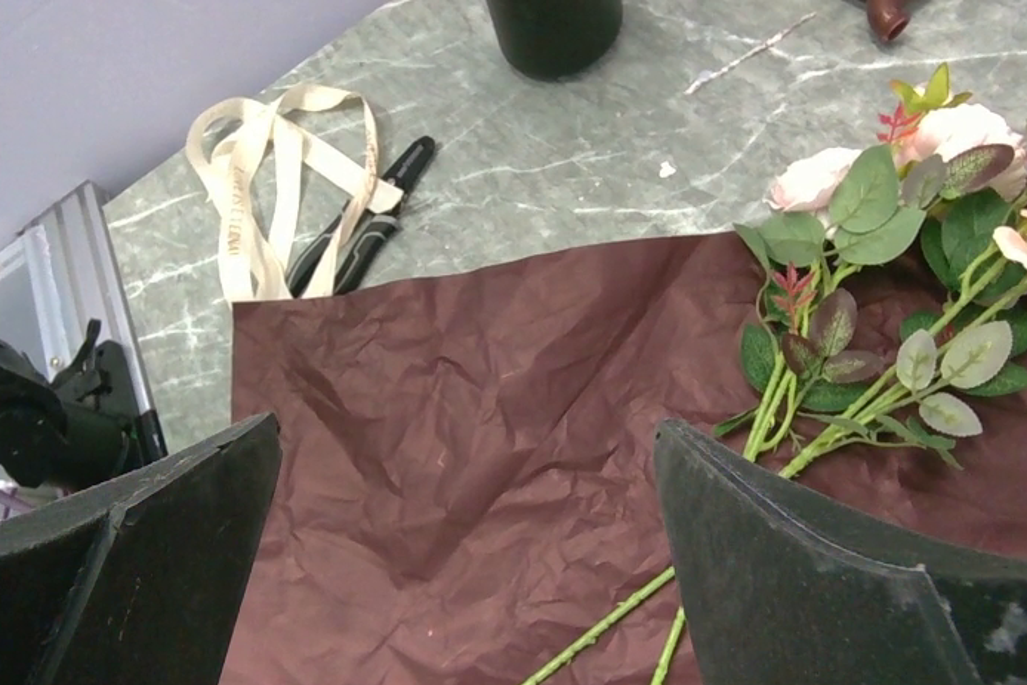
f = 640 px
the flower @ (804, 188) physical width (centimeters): 2.8
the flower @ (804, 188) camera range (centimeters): 36.1
